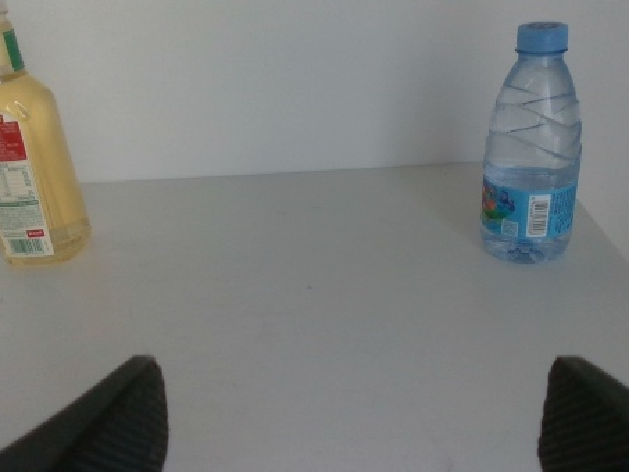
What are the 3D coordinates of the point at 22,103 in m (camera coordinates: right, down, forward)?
(-0.207, -0.094, 0.451)

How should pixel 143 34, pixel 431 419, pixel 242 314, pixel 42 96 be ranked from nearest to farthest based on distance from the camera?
1. pixel 431 419
2. pixel 242 314
3. pixel 42 96
4. pixel 143 34

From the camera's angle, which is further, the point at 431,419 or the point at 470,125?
the point at 470,125

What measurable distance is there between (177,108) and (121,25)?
3.50 inches

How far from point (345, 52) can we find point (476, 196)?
0.182 metres

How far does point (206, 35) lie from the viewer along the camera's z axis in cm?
57.9

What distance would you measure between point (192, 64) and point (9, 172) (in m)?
0.204

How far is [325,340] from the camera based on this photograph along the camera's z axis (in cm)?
40.4

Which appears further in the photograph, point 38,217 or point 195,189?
point 195,189

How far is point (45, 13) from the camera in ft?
1.878

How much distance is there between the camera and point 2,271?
1.661 feet

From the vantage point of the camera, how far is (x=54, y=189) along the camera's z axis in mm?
487

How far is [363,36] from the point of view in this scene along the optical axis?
0.577 meters

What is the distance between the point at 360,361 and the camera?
384 millimetres

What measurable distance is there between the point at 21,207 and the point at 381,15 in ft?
1.130

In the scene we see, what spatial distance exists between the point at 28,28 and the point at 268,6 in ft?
0.726

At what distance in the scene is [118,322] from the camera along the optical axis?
43.4 centimetres

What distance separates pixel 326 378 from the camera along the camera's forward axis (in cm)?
37.2

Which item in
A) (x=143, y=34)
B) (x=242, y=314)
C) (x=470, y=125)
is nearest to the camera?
(x=242, y=314)

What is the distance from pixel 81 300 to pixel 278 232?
0.165 metres

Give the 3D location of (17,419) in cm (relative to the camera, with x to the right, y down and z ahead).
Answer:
(-16.6, 10.3, 35.7)

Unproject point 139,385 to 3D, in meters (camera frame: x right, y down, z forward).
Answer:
(-0.028, 0.024, 0.102)

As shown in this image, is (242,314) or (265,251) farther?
(265,251)
